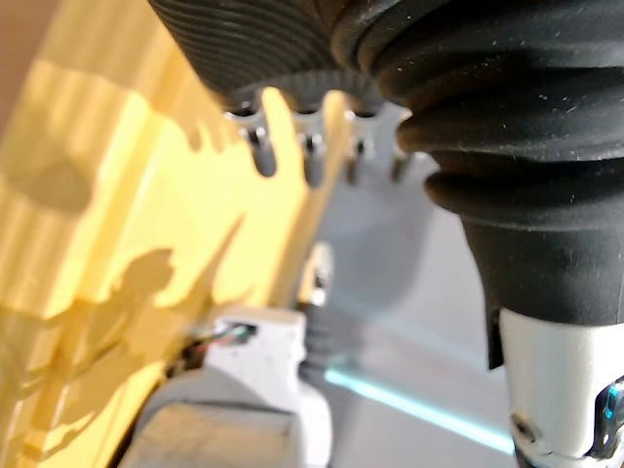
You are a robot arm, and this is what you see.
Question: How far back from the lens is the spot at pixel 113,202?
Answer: It's about 11.7 centimeters away.

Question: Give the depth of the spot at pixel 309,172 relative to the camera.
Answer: Close to 15.4 centimeters.

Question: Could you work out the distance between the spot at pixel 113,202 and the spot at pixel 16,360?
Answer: Just about 6.8 centimeters.

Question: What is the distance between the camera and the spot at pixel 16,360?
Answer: Somewhere near 10.9 centimeters.

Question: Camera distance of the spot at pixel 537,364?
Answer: Close to 5.3 centimeters.

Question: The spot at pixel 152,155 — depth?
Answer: Around 12.6 centimeters.

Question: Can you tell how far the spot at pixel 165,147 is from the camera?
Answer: Depth: 13.2 centimeters.

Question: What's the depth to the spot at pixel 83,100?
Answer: 10.5 centimeters.

